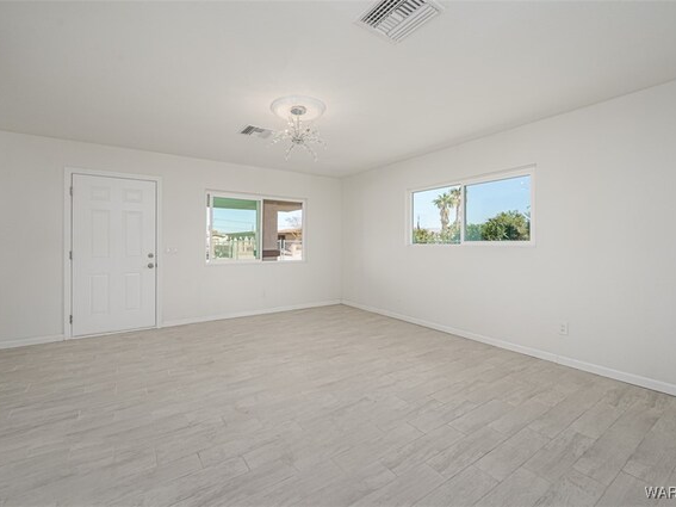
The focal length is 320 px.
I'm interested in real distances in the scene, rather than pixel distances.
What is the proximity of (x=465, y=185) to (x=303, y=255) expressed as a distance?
314 centimetres

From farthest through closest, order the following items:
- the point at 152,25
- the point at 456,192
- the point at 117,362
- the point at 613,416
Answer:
1. the point at 456,192
2. the point at 117,362
3. the point at 613,416
4. the point at 152,25

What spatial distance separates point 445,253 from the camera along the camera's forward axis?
15.1 feet

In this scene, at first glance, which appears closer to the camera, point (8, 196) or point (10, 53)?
point (10, 53)

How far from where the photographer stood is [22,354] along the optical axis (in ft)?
11.5

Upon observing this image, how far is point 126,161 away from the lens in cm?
445

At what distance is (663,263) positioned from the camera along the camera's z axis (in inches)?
109

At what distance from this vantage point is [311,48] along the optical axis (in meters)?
2.24

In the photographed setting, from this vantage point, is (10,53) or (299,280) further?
(299,280)

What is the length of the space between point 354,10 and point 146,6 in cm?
120

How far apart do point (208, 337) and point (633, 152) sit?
494 centimetres

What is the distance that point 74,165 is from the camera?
162 inches

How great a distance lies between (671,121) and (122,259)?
6.11 meters

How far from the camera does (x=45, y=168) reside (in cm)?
397

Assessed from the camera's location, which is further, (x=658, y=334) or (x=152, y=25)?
(x=658, y=334)

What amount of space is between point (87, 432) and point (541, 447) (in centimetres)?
288

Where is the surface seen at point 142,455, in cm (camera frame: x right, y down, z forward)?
(-114, 118, 187)

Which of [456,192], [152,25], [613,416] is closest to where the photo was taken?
[152,25]

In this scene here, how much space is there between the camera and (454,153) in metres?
4.43

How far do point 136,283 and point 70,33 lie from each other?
3299 mm

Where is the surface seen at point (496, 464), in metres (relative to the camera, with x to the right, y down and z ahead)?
(0.89, 1.19, 1.85)

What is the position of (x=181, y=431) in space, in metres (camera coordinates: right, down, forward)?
(-1.03, 1.17, 2.12)

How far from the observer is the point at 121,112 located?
326 cm
